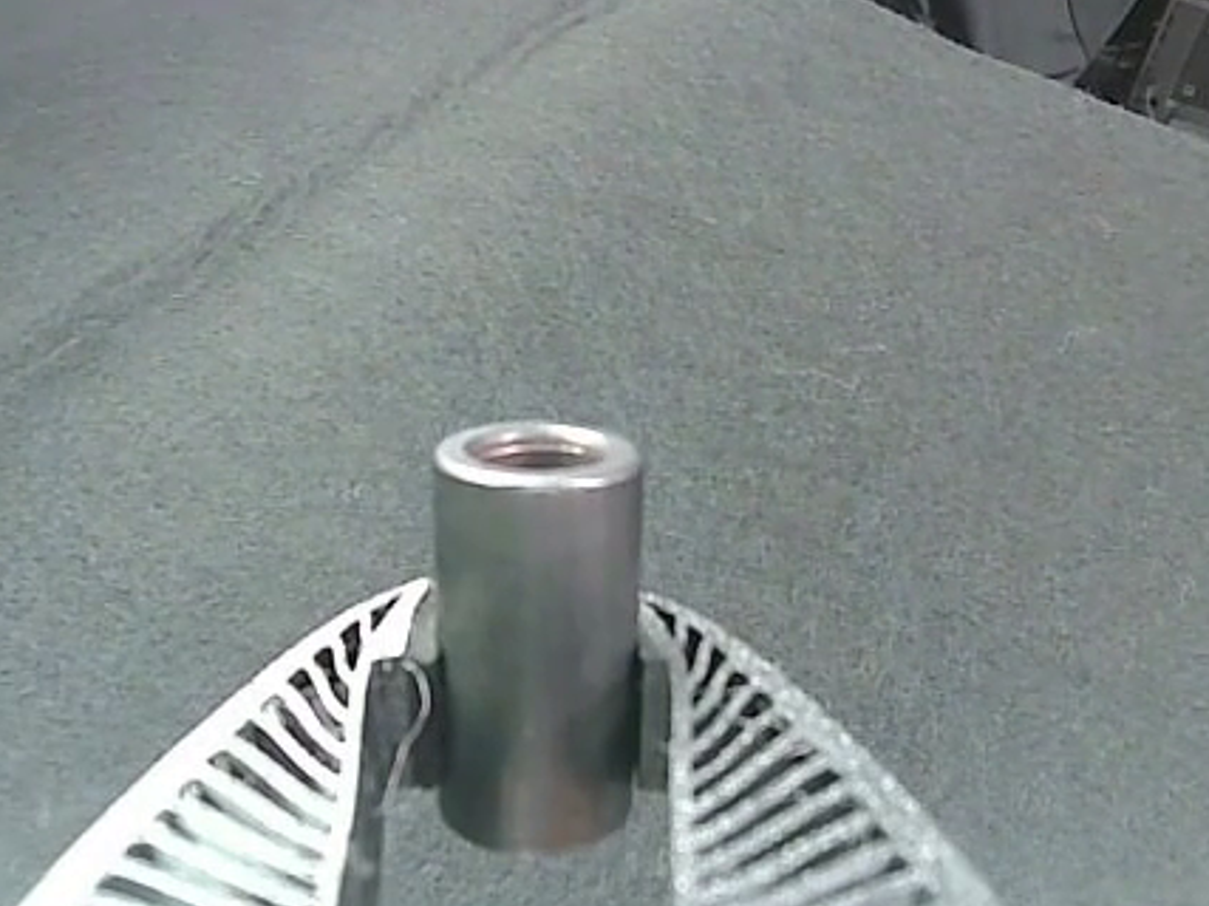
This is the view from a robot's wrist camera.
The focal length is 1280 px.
the upright grey sleeve @ 539,624 grasp width:
19 millimeters.
the upright grey sleeve @ 539,624 size along longest axis:
41 millimeters.
the upright grey sleeve @ 539,624 observed depth:
117 millimeters.
